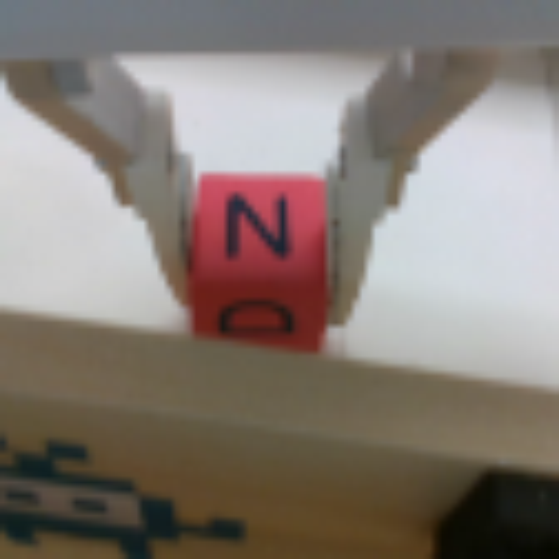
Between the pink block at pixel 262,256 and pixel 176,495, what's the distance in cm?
Estimated: 7.3cm.

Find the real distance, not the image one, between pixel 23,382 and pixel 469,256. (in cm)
Around 15.4cm.

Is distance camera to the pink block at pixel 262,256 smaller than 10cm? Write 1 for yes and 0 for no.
0

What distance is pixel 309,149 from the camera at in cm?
About 25.2cm from the camera.

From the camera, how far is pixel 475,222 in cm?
The depth is 23.8cm.

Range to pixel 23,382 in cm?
11.9cm, roughly.

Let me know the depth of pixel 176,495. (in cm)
About 15.5cm.

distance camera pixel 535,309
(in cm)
It's roughly 22.0cm from the lens.

